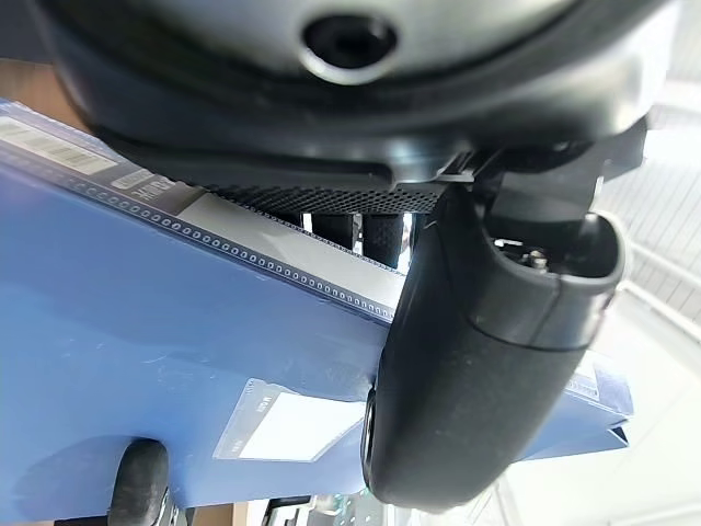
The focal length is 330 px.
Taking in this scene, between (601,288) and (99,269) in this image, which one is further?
(99,269)

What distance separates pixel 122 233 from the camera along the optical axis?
7.6 centimetres

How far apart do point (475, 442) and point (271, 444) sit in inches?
4.73

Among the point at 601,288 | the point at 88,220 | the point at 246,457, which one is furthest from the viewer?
the point at 246,457

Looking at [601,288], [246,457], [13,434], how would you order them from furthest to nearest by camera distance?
[246,457], [13,434], [601,288]

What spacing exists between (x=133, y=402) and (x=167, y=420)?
0.016 m

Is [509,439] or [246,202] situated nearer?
[509,439]

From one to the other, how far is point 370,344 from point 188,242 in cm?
5.6

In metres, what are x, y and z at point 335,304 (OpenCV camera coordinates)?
(-0.008, 0.007, 0.088)

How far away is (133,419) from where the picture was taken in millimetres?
124

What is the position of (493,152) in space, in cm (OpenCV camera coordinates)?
(2.1, -2.0, 5.4)

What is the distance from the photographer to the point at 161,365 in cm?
10.7

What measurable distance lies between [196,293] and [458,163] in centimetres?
7.0

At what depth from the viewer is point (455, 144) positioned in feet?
0.172

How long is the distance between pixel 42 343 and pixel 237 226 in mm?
70

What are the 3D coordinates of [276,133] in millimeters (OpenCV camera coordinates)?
(-14, -22, 52)

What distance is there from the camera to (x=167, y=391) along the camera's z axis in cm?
11.6

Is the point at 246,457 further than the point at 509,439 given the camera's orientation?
Yes

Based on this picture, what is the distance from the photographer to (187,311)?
9.1cm

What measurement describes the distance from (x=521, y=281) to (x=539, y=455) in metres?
0.121

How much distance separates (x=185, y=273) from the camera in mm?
82

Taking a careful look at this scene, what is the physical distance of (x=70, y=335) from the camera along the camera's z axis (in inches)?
3.77

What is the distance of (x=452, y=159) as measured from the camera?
0.185 feet
